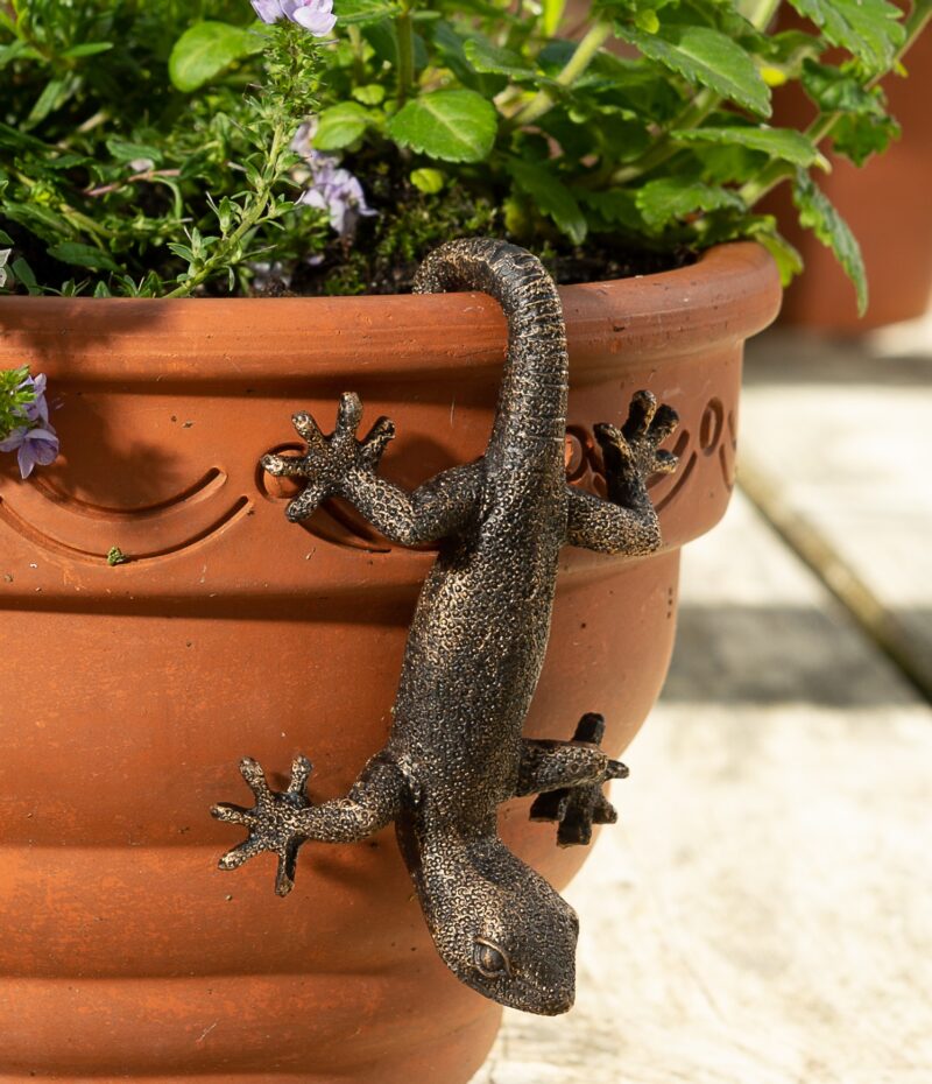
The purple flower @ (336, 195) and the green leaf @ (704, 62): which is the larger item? green leaf
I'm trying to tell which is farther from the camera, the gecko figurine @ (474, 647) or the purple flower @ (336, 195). purple flower
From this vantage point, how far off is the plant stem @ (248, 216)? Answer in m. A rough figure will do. 0.56
